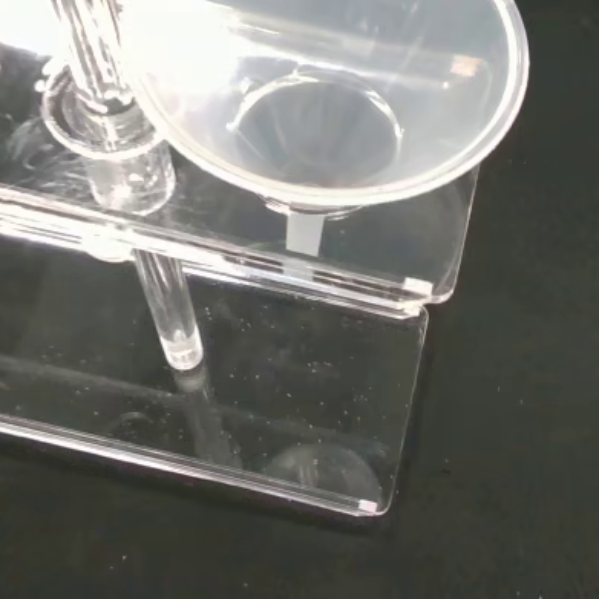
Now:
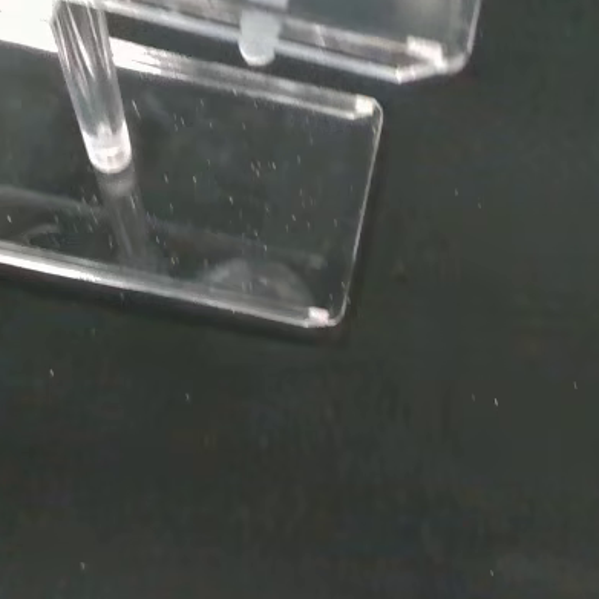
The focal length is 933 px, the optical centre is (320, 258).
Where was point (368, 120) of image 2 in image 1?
[415, 321]
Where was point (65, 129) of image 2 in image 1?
[148, 330]
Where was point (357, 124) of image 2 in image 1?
[406, 325]
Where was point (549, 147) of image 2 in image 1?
[586, 347]
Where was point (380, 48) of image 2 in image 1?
[386, 287]
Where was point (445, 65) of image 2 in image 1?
[435, 298]
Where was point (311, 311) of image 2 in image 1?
[361, 503]
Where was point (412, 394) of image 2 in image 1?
[457, 585]
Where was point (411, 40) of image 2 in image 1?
[407, 281]
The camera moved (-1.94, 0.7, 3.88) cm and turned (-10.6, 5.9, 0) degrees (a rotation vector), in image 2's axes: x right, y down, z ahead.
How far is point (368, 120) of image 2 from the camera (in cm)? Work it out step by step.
In image 1: (415, 321)
Lens distortion: small
With the camera's turn undone = (415, 321) rotated by (10.6, -5.9, 0) degrees = (319, 148)
Disparity in x = 319 - 368 = -49 px
Pixels from centre = 319 - 320 = -1 px
Depth = (focal length × move right - pixels from centre × move ahead) / disparity = (933 × (-1.94) - (-1) × 3.88) / (-49) = (-1810.02 - (-3.88)) / (-49) = -1806.14 / (-49) = 36.9 cm
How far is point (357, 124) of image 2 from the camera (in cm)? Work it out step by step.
In image 1: (406, 325)
Lens distortion: small
With the camera's turn undone = (406, 325) rotated by (10.6, -5.9, 0) degrees = (310, 152)
Disparity in x = 310 - 357 = -47 px
Pixels from centre = 310 - 320 = -10 px
Depth = (focal length × move right - pixels from centre × move ahead) / disparity = (933 × (-1.94) - (-10) × 3.88) / (-47) = (-1810.02 - (-38.8)) / (-47) = -1771.22 / (-47) = 37.7 cm
